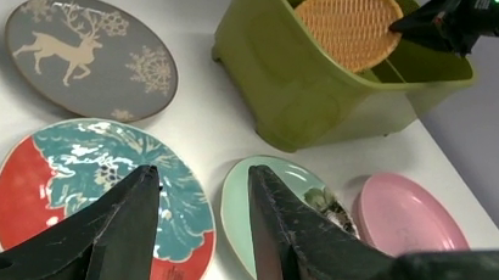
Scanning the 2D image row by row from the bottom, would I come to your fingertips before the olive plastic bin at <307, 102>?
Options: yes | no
yes
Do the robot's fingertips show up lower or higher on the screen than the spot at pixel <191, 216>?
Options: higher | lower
higher
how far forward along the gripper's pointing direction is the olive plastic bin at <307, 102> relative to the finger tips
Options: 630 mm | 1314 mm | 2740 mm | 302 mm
302 mm
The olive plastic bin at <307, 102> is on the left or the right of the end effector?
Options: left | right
right
